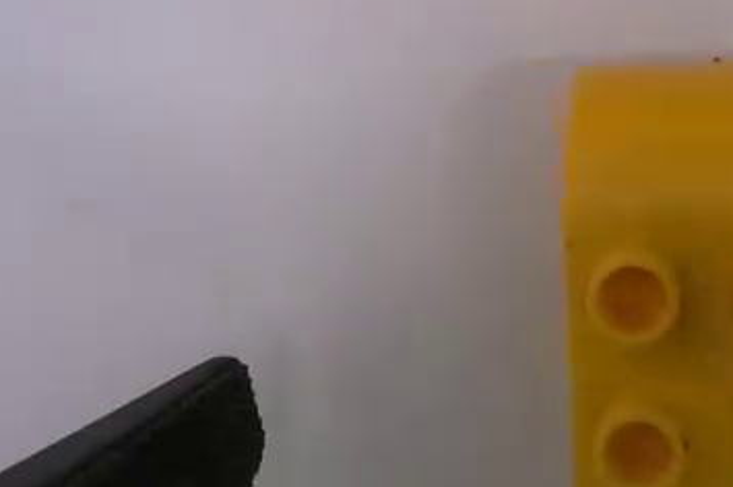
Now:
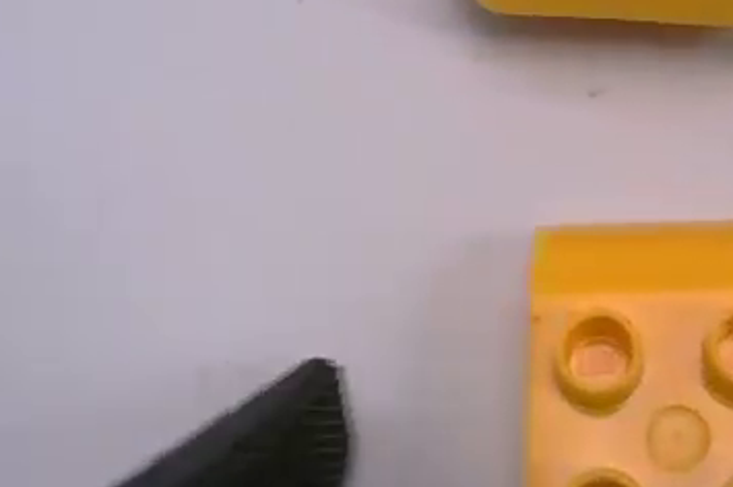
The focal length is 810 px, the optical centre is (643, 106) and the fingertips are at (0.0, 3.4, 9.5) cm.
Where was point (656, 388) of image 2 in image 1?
[693, 311]
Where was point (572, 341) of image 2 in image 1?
[609, 261]
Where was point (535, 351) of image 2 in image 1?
[569, 275]
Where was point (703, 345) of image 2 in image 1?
out of view
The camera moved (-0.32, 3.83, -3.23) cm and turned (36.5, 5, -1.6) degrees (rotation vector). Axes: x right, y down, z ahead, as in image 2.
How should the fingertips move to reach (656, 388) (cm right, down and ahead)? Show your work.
In image 1: (693, 311)
Lens distortion: small
Corrected for the turn = (693, 311) rotated by (-36.5, -5, 1.6) degrees = (608, 1096)
Shift in y = 1096 - 388 = 708 px
Pixels from centre = 1096 - 106 = 990 px
Depth = (focal length · move down - pixels from centre · move ahead) / shift = (810 · 3.83 - 990 · (-3.23)) / 708 = (3102.3 - (-3197.7)) / 708 = 6300 / 708 = 8.9 cm
Right of the camera = (x - centre x) · depth / focal length = (656 - 643) · 8.9 / 810 = 0.1 cm
Down from the camera = (y - centre y) · depth / focal length = (388 - 106) · 8.9 / 810 = 3.1 cm
Offset = (right, down, depth) - fingertips = (0.1, 3.1, 8.9) - (0.0, 3.4, 9.5) = (0.1, -0.3, -0.6) cm
Between the fingers? yes
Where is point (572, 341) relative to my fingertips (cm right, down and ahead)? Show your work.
In image 1: (609, 261)
Lens distortion: small
Corrected for the turn = (609, 261) rotated by (-36.5, -5, 1.6) degrees = (487, 988)
Shift in y = 988 - 341 = 647 px
Pixels from centre = 988 - 106 = 882 px
Depth = (focal length · move down - pixels from centre · move ahead) / shift = (810 · 3.83 - 882 · (-3.23)) / 647 = (3102.3 - (-2848.86)) / 647 = 5951.16 / 647 = 9.2 cm
Right of the camera = (x - centre x) · depth / focal length = (572 - 643) · 9.2 / 810 = -0.8 cm
Down from the camera = (y - centre y) · depth / focal length = (341 - 106) · 9.2 / 810 = 2.7 cm
Offset = (right, down, depth) - fingertips = (-0.8, 2.7, 9.2) - (0.0, 3.4, 9.5) = (-0.8, -0.7, -0.3) cm
Between the fingers? yes
